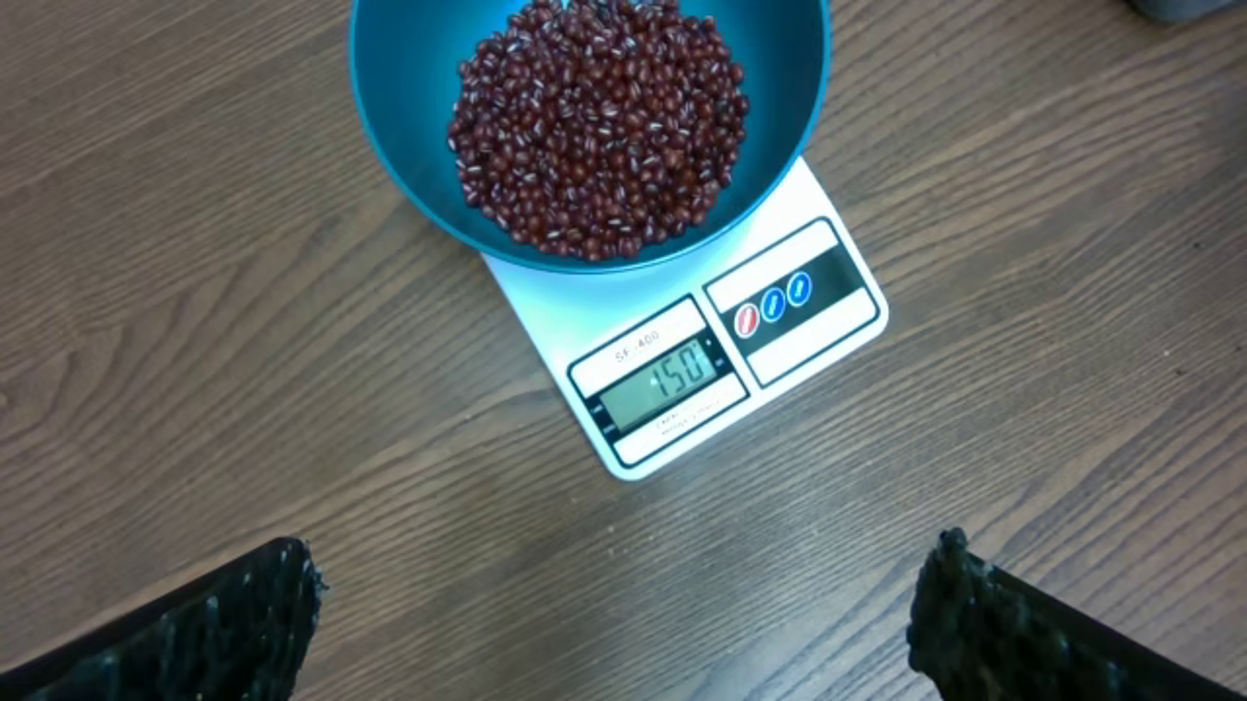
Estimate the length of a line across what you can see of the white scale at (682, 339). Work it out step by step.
True size ≈ 15.2 cm
Opposite edges: (551, 375), (835, 212)
Size in the image = √((835 − 551)² + (375 − 212)²) = 327 px
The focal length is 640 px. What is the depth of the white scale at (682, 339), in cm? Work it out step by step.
Depth = focal length × true size ÷ size in the image = 640 × 15.2 ÷ 327 = 29.7 cm
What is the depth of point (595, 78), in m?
0.263
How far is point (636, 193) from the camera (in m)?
0.260
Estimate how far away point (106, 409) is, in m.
0.310
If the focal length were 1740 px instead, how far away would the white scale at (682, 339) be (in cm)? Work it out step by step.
Depth = focal length × true size ÷ size in the image = 1740 × 15.2 ÷ 327 = 80.9 cm
